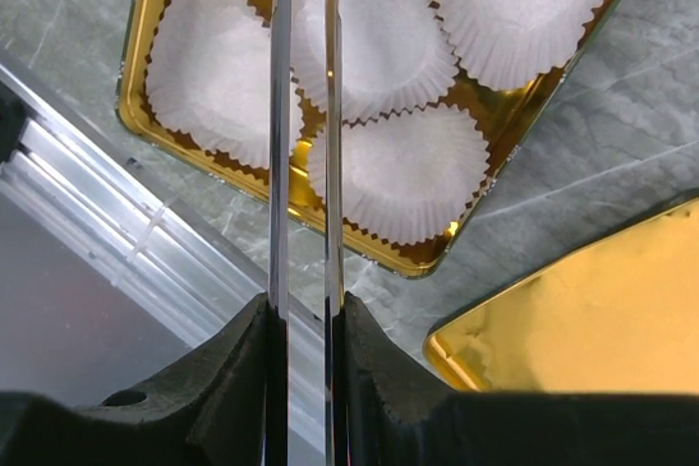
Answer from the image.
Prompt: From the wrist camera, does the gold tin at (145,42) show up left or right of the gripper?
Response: Left.

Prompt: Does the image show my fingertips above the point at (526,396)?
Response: Yes.

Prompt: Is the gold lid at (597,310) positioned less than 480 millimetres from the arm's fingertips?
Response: Yes.

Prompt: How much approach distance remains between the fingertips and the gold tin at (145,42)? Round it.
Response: ~6 inches.

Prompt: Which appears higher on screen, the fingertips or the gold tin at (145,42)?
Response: The gold tin at (145,42).

